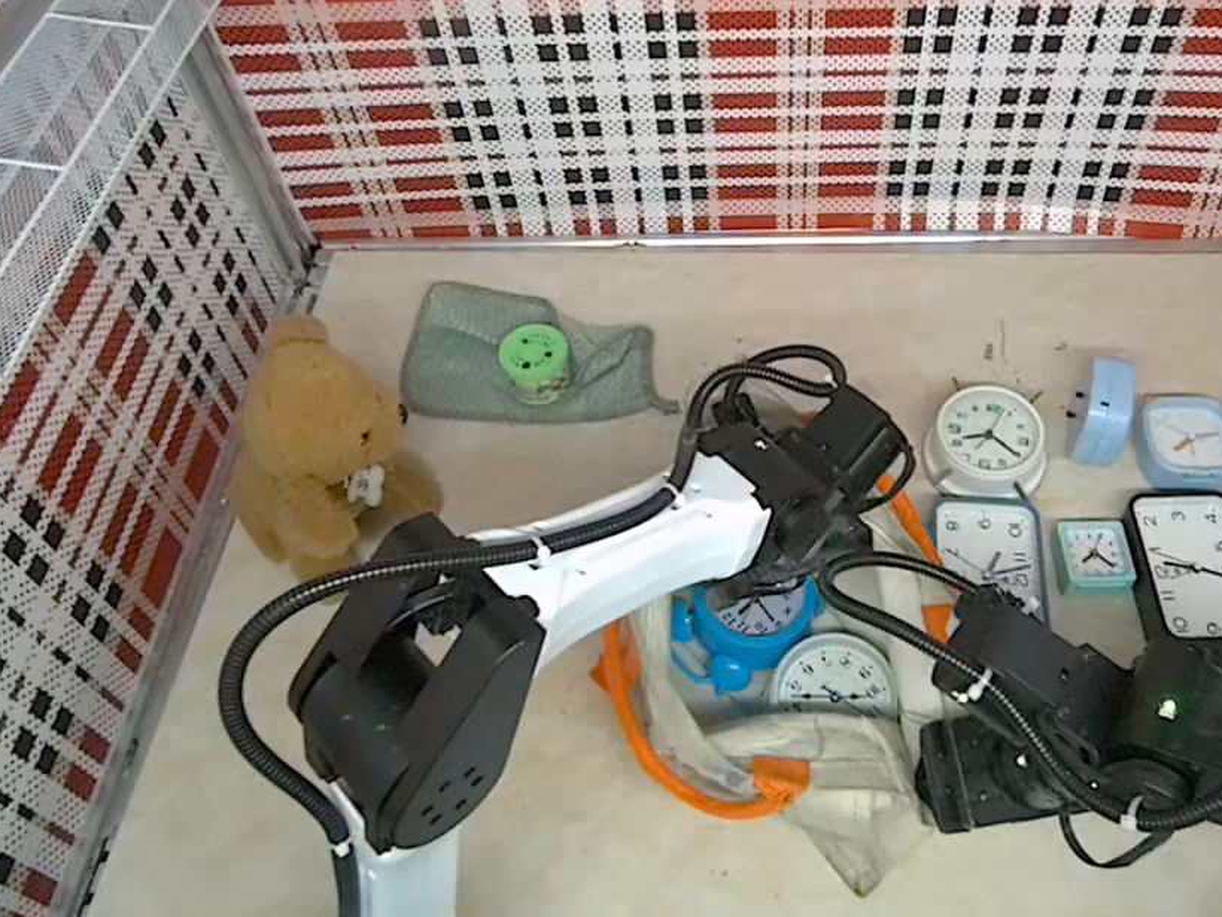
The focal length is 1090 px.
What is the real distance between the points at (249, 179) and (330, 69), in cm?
15.5
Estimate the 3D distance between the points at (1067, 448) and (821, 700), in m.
0.349
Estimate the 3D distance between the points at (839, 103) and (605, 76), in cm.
24.4
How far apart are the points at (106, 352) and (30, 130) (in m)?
0.211
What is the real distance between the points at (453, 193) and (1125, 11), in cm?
73.8
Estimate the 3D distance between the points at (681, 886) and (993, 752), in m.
0.287
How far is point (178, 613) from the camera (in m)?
1.006
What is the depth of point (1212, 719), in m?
0.530
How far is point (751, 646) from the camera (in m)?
0.899
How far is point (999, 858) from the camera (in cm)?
82.8
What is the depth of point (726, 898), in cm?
81.4
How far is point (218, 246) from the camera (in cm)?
112.2
